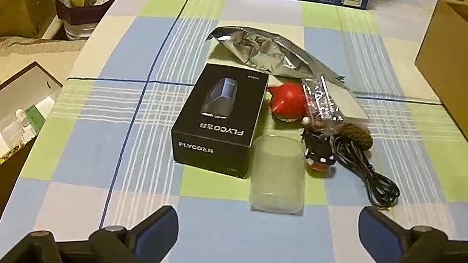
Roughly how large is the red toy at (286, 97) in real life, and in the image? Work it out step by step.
True size ~ 4.4 cm
Edges: (285, 83), (290, 121)
Apparent size = sqrt((290 - 285)**2 + (121 - 83)**2) = 38 px
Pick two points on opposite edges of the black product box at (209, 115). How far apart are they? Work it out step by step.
True size ~ 7.9 cm
Edges: (181, 109), (255, 125)
Apparent size = sqrt((255 - 181)**2 + (125 - 109)**2) = 76 px
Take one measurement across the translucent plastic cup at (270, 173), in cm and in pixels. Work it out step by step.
True size ~ 5.4 cm
Edges: (251, 172), (304, 175)
Apparent size = sqrt((304 - 251)**2 + (175 - 172)**2) = 53 px
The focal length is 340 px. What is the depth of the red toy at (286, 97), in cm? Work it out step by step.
Depth = focal length * true size / apparent size = 340 * 4.4 / 38 = 39.4 cm
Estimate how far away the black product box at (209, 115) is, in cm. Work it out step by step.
Depth = focal length * true size / apparent size = 340 * 7.9 / 76 = 35.3 cm
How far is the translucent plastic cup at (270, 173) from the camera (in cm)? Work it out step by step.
Depth = focal length * true size / apparent size = 340 * 5.4 / 53 = 34.6 cm
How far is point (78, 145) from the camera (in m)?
0.348
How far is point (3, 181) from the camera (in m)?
0.498
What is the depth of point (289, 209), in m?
0.320
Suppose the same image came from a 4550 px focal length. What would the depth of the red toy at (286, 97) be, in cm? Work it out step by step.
Depth = focal length * true size / apparent size = 4550 * 4.4 / 38 = 526.8 cm
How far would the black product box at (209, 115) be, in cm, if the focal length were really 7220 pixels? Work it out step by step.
Depth = focal length * true size / apparent size = 7220 * 7.9 / 76 = 750.5 cm
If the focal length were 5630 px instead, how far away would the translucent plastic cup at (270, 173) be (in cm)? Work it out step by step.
Depth = focal length * true size / apparent size = 5630 * 5.4 / 53 = 573.6 cm
